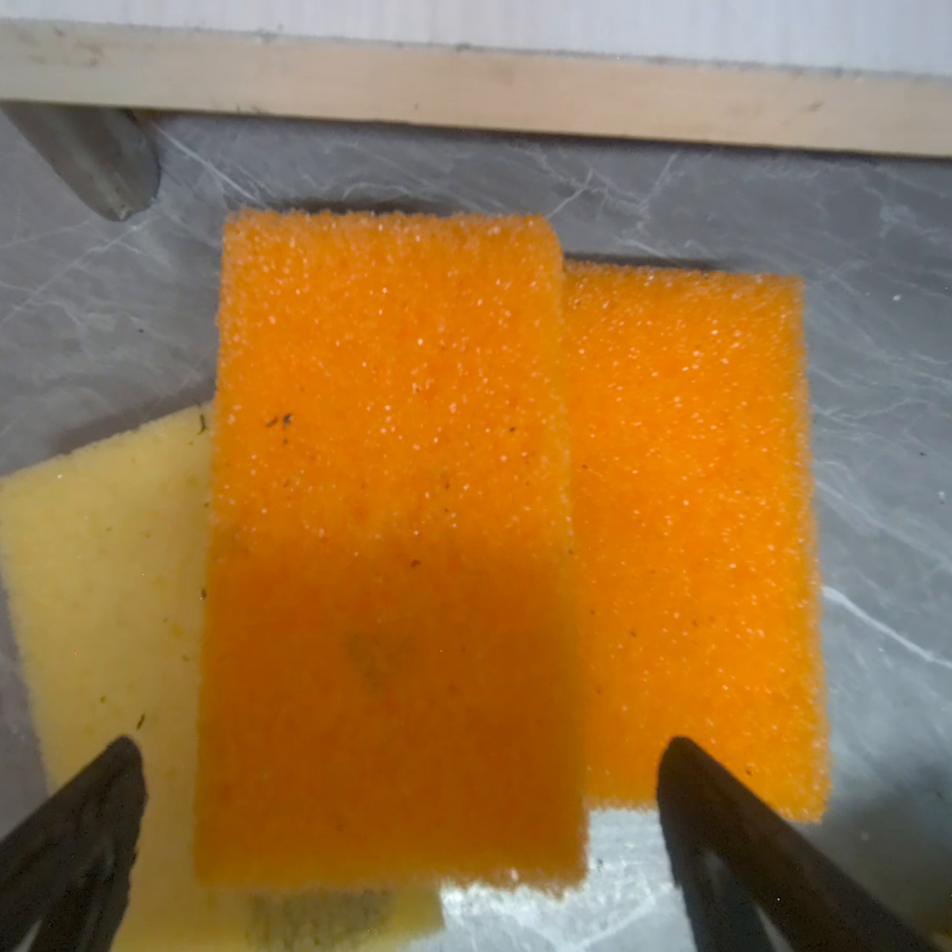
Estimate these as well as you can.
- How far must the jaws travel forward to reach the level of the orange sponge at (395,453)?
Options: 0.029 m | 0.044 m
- 0.029 m
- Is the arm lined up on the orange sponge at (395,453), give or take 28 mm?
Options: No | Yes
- No
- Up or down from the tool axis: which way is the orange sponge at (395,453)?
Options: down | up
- up
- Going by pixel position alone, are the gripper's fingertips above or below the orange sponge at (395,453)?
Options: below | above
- below
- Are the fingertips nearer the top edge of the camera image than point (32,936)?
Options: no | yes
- yes
